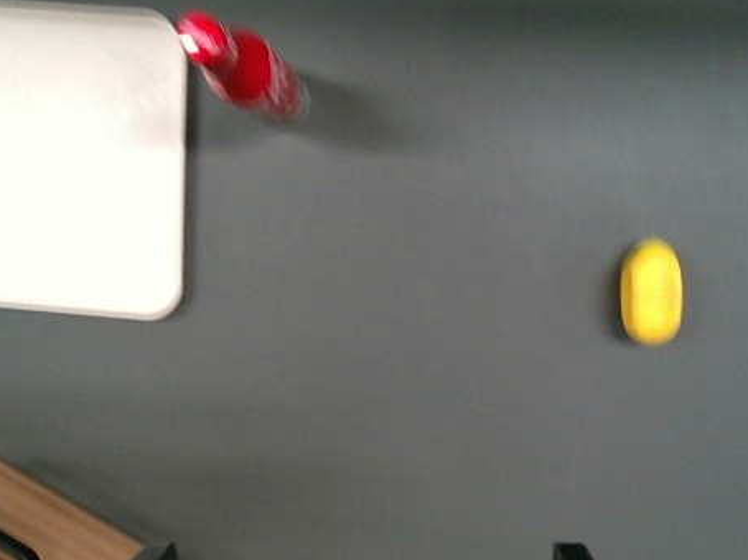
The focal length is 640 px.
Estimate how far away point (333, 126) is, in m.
0.56
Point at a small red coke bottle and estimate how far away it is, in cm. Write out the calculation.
Position in the image: (246, 73)
Edge pixels: (216, 93), (266, 42)
Apparent size = sqrt((266 - 216)^2 + (93 - 42)^2) = 71 px
Physical size ≈ 5.1 cm
Depth = focal length * physical size / apparent size = 640 * 5.1 / 71 = 46.0 cm
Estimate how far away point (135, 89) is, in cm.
55.7
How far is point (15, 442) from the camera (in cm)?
61.7
